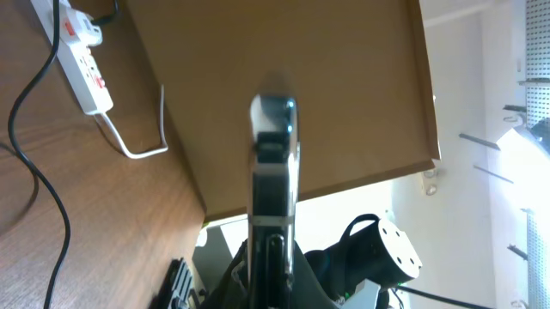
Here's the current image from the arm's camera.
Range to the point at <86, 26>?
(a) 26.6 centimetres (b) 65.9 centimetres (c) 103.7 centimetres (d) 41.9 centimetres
(d) 41.9 centimetres
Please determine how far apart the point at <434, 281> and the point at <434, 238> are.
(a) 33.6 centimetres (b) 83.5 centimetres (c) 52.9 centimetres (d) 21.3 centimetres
(c) 52.9 centimetres
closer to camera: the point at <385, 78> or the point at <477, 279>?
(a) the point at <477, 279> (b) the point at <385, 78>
(b) the point at <385, 78>
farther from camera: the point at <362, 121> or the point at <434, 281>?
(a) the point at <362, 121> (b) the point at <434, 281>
(b) the point at <434, 281>
